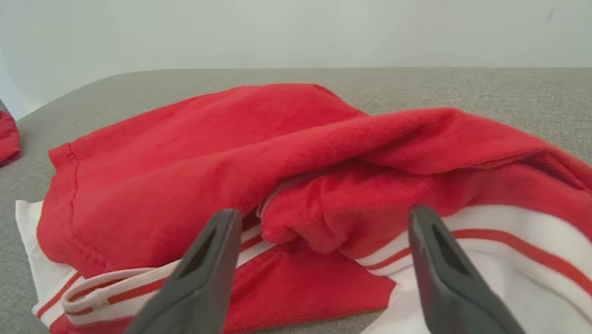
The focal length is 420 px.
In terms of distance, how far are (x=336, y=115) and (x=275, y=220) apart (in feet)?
0.367

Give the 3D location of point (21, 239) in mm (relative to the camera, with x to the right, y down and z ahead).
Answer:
(-178, 47, 286)

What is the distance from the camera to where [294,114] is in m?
0.259

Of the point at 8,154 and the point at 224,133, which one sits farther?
the point at 8,154

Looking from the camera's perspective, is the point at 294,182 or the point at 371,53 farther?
the point at 371,53

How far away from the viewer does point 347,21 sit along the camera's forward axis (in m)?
0.564

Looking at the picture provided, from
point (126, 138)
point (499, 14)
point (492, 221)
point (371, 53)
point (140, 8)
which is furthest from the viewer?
point (140, 8)

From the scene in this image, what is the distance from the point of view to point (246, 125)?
0.272 metres

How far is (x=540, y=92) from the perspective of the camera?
0.915 feet

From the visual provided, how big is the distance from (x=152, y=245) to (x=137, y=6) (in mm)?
661

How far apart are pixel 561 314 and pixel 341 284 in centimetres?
8.3

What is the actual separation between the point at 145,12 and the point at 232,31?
0.176m

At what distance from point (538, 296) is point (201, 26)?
672 mm

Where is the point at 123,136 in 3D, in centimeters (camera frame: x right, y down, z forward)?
(-12.9, -2.3, 32.8)

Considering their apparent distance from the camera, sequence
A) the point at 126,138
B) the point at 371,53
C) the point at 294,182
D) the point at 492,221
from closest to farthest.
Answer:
the point at 492,221 → the point at 294,182 → the point at 126,138 → the point at 371,53

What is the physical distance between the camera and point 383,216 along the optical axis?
0.141 meters

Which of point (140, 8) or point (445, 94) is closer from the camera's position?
point (445, 94)

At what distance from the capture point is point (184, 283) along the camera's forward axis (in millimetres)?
84

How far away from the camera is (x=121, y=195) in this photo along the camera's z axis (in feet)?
0.689

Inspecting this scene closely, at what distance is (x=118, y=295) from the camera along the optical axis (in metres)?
0.163

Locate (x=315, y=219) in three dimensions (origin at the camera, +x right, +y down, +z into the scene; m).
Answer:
(0.007, 0.018, 0.143)

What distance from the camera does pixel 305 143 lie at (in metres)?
0.146

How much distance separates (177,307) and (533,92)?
11.33 inches
